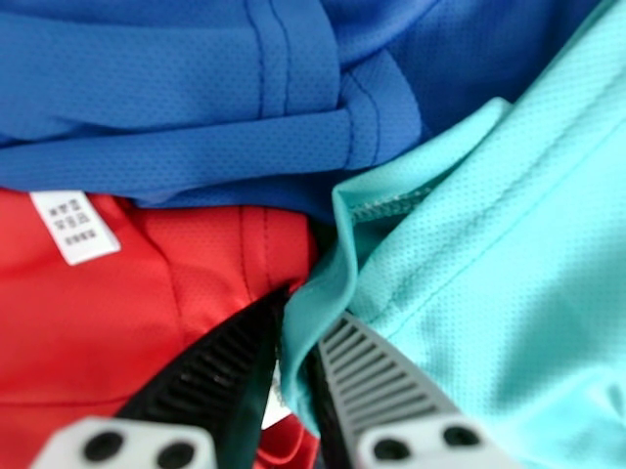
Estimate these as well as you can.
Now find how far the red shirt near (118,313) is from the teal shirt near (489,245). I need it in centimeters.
9.2 centimeters.
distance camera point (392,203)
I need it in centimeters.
10.9 centimeters.
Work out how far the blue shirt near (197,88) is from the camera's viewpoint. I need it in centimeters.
8.7 centimeters.
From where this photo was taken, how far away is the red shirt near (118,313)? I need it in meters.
0.112 meters.
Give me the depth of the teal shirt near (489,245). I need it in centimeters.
10.5 centimeters.
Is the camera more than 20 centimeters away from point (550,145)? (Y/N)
N.
